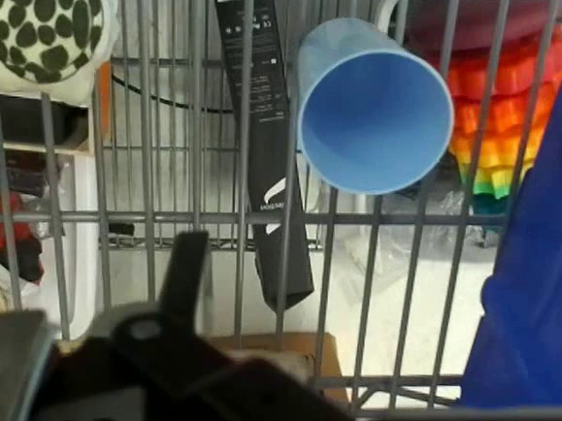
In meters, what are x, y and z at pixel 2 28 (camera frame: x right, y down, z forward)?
(-0.097, -0.064, 0.246)

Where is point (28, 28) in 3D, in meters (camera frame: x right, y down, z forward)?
(-0.088, -0.064, 0.245)

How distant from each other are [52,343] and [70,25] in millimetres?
165

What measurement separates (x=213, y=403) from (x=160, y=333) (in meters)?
0.027

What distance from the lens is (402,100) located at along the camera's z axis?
266 mm

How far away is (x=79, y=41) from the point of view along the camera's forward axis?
251mm

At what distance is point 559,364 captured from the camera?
247 mm

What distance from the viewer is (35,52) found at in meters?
0.249

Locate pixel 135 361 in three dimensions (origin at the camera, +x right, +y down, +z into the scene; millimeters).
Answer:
(-22, 23, 108)

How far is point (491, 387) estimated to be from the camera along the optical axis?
29.7 cm

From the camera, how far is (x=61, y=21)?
246 mm

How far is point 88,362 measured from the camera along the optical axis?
11.5 centimetres

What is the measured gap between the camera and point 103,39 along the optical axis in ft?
0.839

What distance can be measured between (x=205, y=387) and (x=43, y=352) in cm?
2.9

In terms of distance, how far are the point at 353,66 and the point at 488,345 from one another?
0.133m

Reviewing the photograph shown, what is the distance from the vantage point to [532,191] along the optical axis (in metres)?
0.283

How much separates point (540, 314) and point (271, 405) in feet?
0.649
